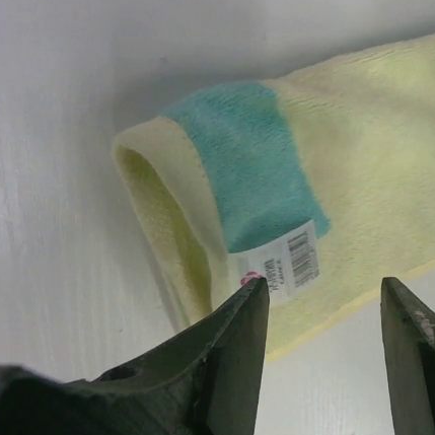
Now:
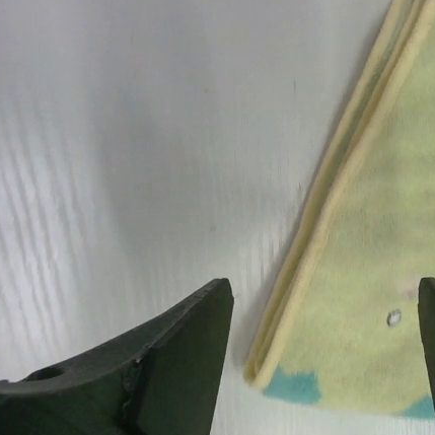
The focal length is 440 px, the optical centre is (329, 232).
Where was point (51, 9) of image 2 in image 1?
out of view
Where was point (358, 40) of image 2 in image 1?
out of view
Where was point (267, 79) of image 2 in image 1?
out of view
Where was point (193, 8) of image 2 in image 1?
out of view
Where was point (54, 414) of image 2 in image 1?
on the gripper
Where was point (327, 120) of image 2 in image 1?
out of view
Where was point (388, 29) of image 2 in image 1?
out of view
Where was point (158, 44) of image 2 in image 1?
out of view
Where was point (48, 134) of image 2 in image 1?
out of view
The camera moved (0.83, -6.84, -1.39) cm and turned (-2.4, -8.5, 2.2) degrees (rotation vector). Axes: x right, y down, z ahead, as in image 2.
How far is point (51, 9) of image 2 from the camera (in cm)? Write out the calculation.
Match in image 1: out of view, so can't triangulate
Estimated depth ~ 15.2 cm
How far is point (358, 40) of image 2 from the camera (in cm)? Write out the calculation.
Match in image 1: out of view, so can't triangulate
Estimated depth ~ 20.0 cm
